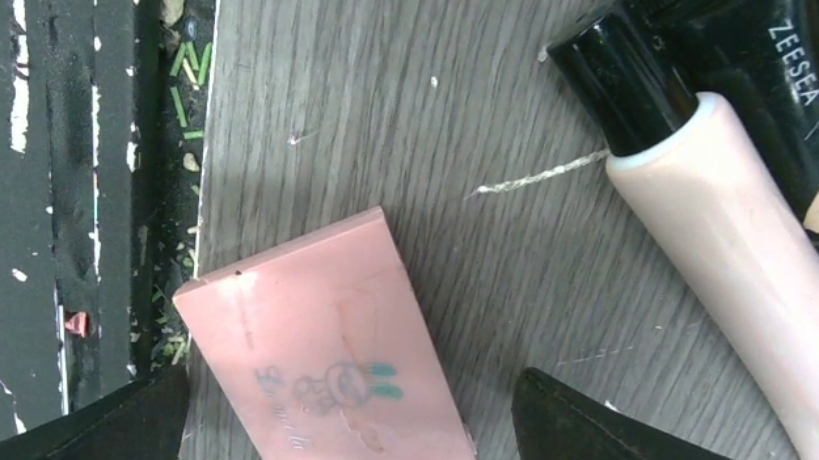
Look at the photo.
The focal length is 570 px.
Answer right or left: which side of the black tube near 803,144 is the gripper on in the image?
=> left
Could you work out how the black tube near 803,144 must move to reach the flat pink square plastic palette near 326,362, in terms of the camera's left/right, up/down and forward/back? In cm, please. Positive means right and up and forward.
=> [-9.3, -4.4, +2.6]
